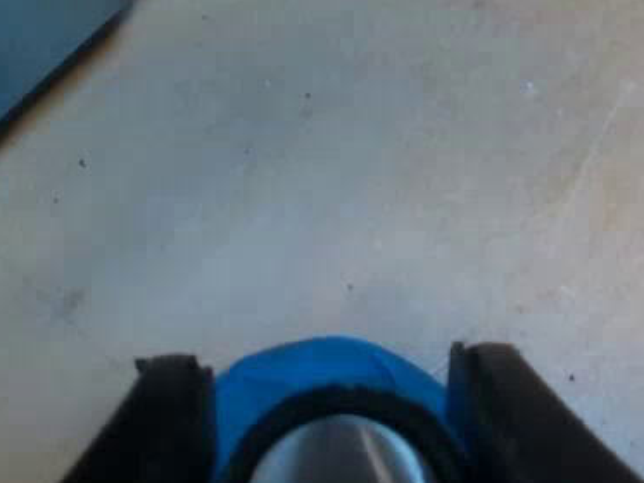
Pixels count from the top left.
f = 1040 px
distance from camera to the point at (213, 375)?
15.7 cm
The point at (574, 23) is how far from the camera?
18.1 cm
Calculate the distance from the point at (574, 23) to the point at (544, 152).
2.5 cm
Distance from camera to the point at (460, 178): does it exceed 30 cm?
No
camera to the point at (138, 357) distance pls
16.3 cm
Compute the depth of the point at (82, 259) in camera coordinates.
16.8 cm
